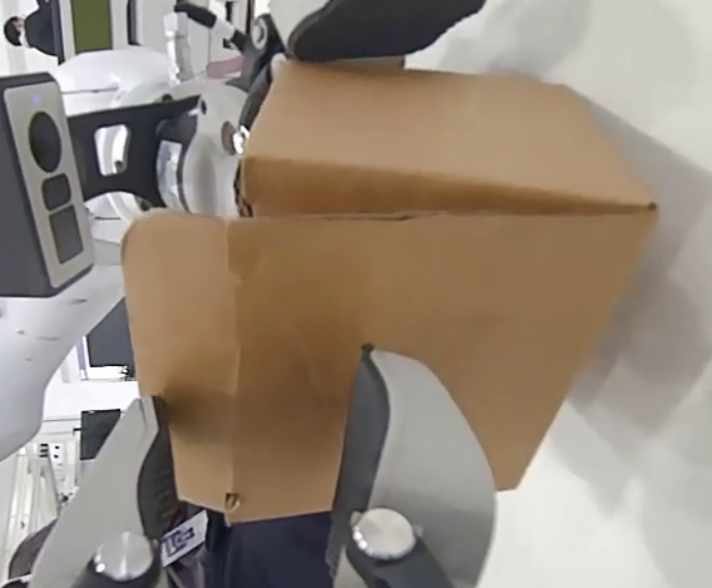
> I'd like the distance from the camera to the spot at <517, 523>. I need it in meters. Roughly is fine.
0.21 meters
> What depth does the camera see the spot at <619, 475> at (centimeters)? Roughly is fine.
16 centimeters
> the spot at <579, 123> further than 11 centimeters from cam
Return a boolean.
true
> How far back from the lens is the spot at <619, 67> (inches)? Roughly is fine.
7 inches
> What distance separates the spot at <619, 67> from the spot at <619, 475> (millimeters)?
105 millimeters
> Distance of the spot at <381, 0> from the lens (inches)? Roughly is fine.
6 inches
